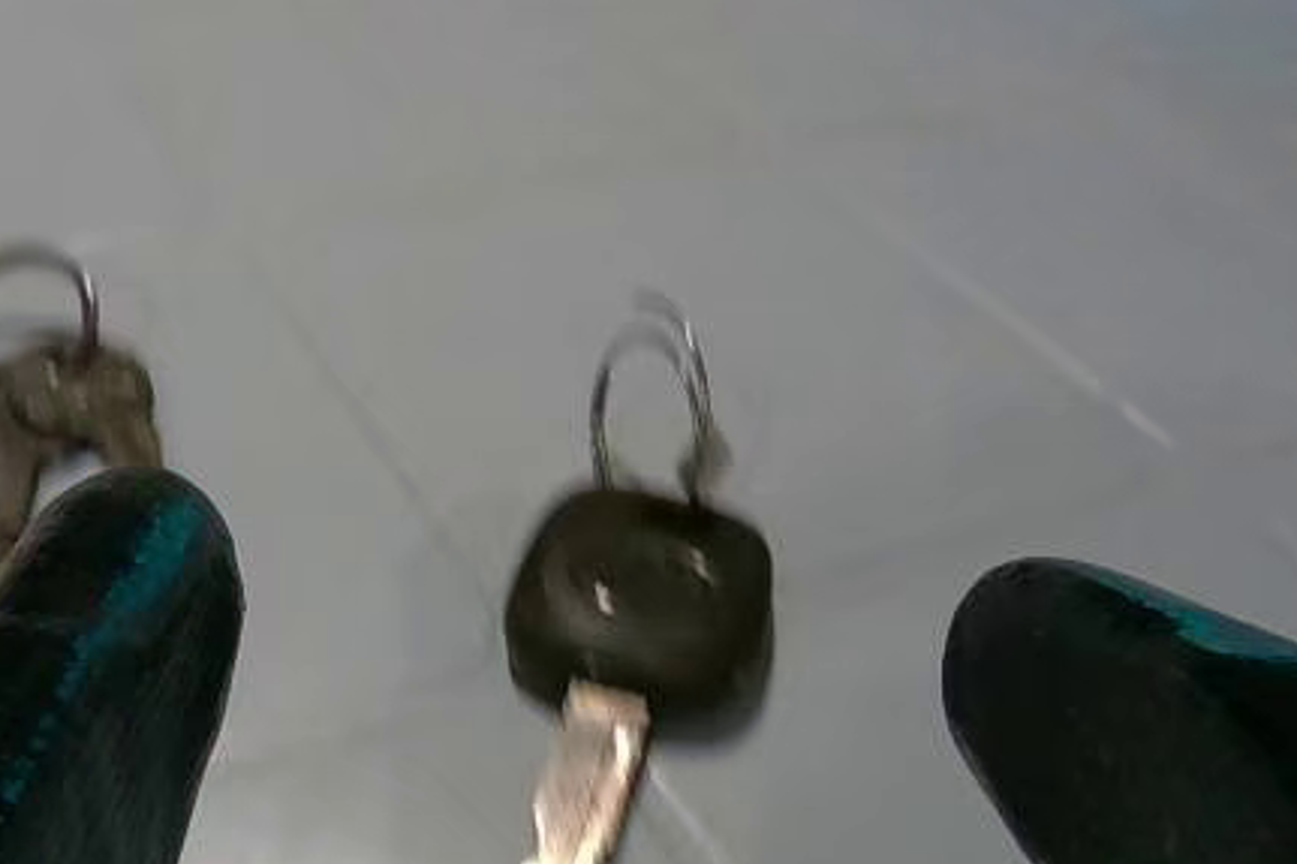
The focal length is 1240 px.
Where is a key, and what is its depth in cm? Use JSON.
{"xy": [645, 591], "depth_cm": 16.8}
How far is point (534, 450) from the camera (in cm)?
20.0
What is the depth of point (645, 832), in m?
0.155
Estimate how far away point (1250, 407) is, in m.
0.219
